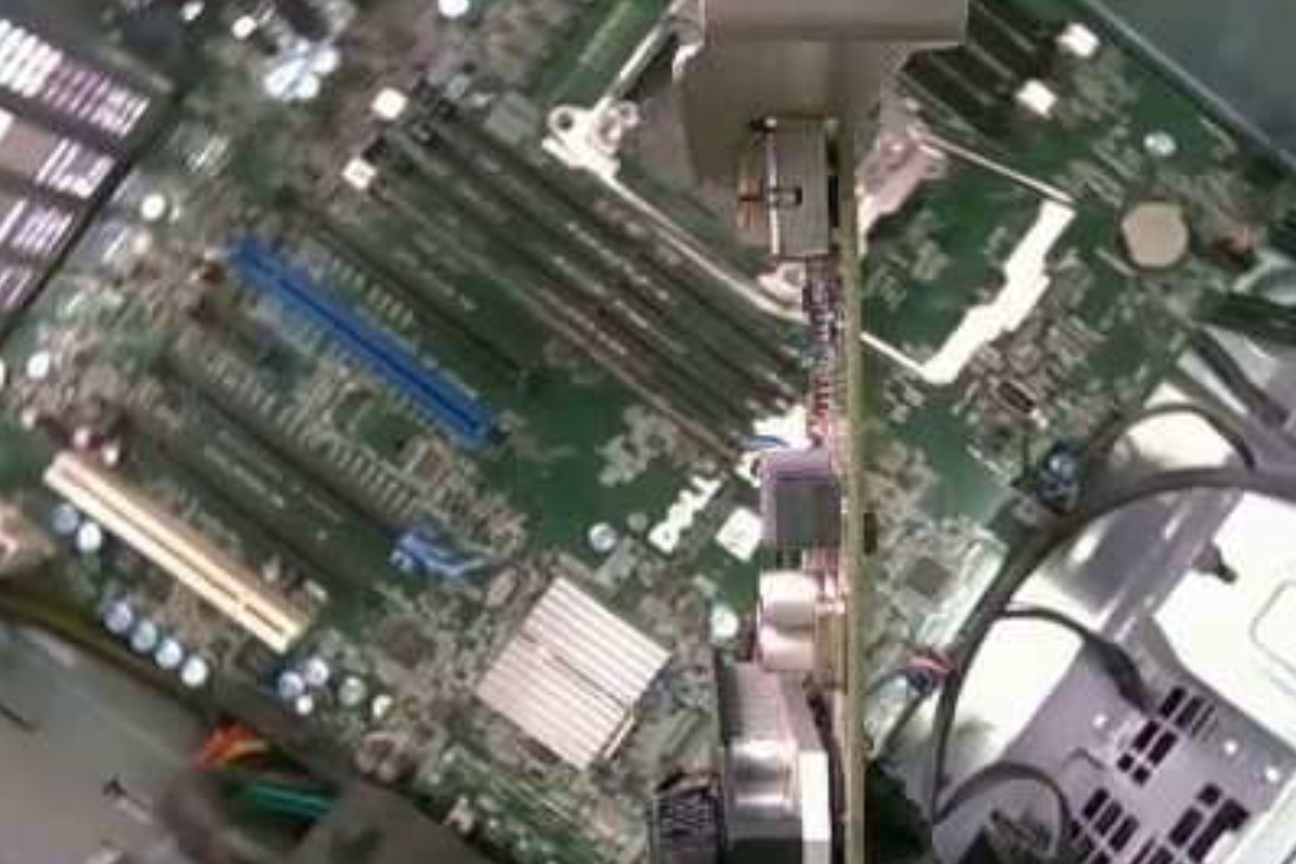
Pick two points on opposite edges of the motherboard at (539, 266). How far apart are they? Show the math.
True span ≈ 28.2 cm
Edge pixels: (212, 17), (966, 592)
Span in the image = sqrt((966 - 212)^2 + (592 - 17)^2) = 948 px
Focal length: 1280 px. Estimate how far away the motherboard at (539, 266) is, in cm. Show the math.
Depth = focal length * true span / span in the image = 1280 * 28.2 / 948 = 38.1 cm
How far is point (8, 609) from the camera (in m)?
0.362
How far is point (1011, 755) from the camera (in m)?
0.408
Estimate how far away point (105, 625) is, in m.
0.381
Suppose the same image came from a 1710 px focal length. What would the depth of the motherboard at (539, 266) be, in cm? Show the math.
Depth = focal length * true span / span in the image = 1710 * 28.2 / 948 = 50.9 cm
